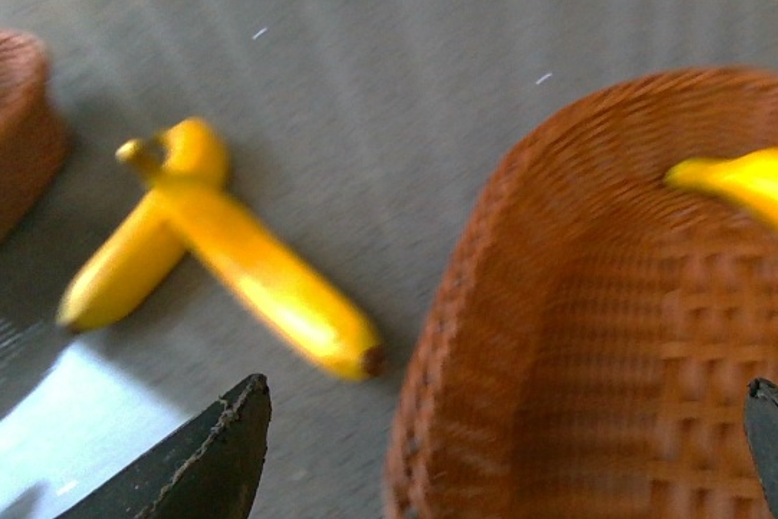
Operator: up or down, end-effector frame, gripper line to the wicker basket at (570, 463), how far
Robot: 13.9 cm down.
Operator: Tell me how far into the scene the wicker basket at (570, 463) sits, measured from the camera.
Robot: 26.0 cm.
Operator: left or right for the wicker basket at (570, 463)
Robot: Right.
